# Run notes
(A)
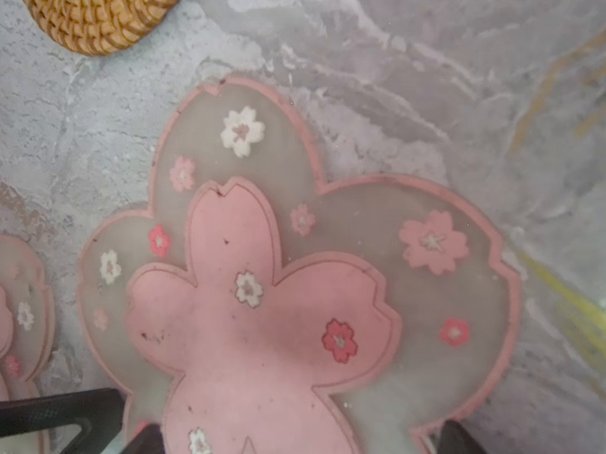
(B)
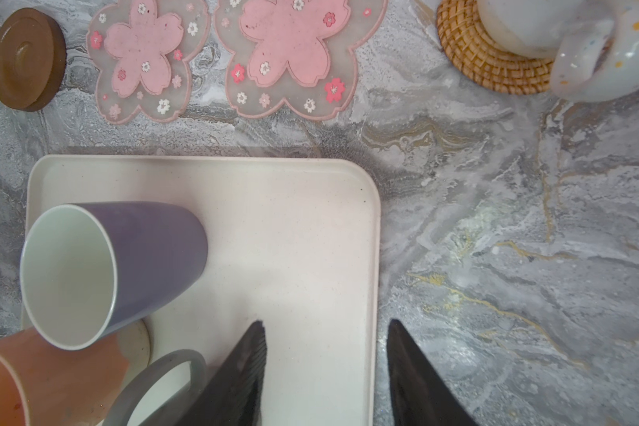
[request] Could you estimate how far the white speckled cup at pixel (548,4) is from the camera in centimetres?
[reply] 11.9 centimeters.
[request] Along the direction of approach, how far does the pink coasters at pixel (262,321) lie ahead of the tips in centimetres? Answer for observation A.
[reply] 3.1 centimeters.
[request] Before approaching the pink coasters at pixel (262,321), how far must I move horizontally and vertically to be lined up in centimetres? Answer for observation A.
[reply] Left by 0.9 centimeters, up by 1.1 centimeters.
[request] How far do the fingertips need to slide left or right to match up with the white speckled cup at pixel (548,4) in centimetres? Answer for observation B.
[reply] Right by 10.3 centimeters.
